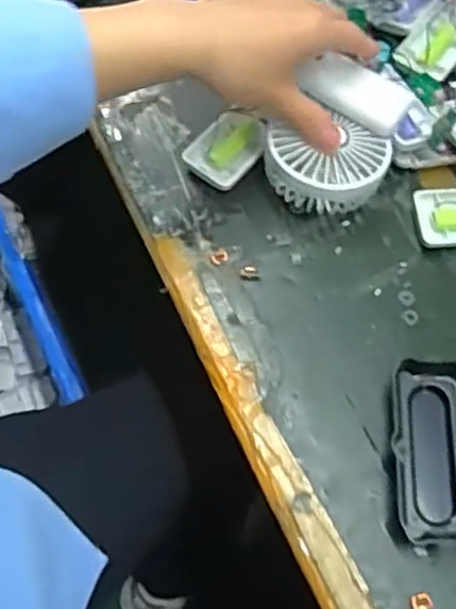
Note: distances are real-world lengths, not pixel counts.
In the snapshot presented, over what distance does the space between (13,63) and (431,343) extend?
0.302 m

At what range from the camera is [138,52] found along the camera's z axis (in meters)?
0.382

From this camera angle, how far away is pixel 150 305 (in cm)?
120.5

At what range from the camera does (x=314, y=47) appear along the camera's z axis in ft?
1.381

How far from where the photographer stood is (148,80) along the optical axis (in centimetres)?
39.8

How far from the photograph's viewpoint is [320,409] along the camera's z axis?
433 mm

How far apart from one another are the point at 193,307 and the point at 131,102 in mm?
182

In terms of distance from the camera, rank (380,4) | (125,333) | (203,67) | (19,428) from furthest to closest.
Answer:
1. (125,333)
2. (19,428)
3. (380,4)
4. (203,67)

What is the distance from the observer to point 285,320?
0.458 meters

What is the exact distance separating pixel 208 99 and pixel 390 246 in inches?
7.79

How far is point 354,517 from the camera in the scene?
40.7cm

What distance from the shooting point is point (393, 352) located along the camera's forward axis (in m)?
0.445

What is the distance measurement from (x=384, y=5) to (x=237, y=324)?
0.270m

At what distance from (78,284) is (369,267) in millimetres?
832

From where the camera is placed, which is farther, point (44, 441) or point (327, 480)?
point (44, 441)

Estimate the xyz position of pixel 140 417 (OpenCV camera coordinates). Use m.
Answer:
(-0.078, 0.101, 0.618)

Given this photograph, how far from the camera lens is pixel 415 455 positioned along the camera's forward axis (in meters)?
0.418

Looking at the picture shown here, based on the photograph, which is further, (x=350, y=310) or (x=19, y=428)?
(x=19, y=428)

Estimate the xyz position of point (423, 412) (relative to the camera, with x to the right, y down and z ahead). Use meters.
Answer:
(0.124, 0.069, 0.430)

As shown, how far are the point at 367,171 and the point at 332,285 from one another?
0.266ft

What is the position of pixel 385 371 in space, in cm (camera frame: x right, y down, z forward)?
(10.2, 4.3, 44.0)

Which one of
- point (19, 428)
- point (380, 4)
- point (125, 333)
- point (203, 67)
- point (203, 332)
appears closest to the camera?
point (203, 67)

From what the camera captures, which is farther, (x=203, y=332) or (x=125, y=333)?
(x=125, y=333)
